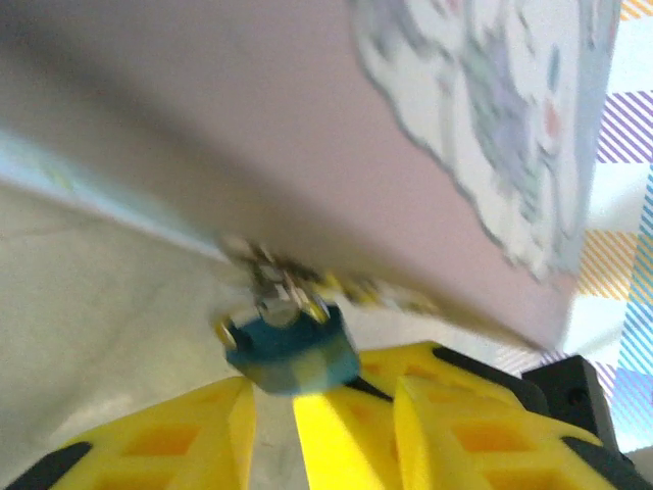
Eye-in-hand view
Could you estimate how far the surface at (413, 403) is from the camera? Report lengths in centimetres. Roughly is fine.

I'd estimate 8 cm.

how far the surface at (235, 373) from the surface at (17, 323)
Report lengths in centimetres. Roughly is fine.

It's about 6 cm.

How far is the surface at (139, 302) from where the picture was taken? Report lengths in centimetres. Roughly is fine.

I'd say 10 cm.

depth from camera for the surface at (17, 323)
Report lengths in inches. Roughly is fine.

The depth is 3 in.

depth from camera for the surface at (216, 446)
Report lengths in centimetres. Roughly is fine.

Roughly 6 cm from the viewpoint.

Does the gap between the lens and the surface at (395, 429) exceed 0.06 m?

yes

